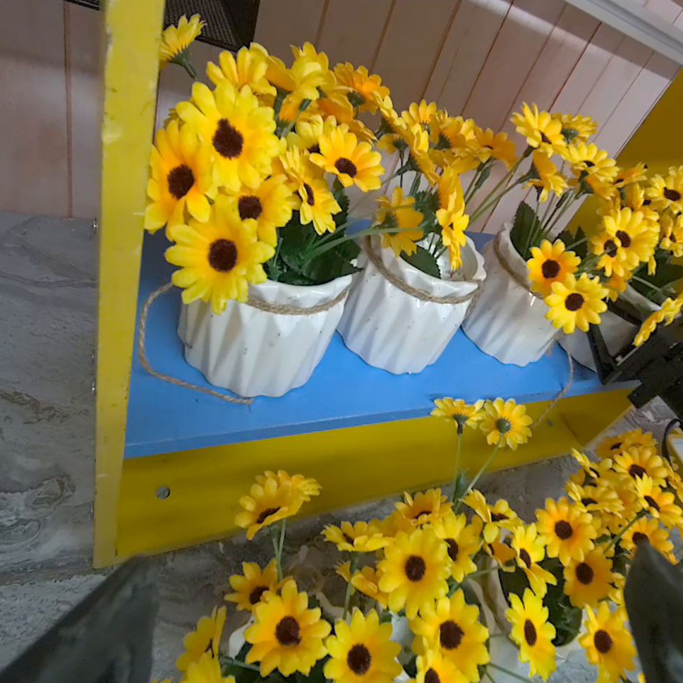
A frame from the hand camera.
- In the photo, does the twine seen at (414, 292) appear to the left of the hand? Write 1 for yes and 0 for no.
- 0
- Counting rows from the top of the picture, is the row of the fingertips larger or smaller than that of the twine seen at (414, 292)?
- Larger.
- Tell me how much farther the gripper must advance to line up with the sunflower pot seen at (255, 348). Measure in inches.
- 5.8 in.
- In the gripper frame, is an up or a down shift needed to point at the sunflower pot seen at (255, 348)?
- Down.
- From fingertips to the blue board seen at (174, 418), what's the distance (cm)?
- 19.1 cm.
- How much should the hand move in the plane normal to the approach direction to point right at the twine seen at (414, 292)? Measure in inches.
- 0.6 in right, then 1.5 in down.
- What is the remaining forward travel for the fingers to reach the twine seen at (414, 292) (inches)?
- 7.9 in.
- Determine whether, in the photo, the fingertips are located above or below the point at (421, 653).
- Above.
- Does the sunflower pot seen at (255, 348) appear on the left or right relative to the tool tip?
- Left.
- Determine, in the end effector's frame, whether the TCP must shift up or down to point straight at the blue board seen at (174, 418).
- Down.
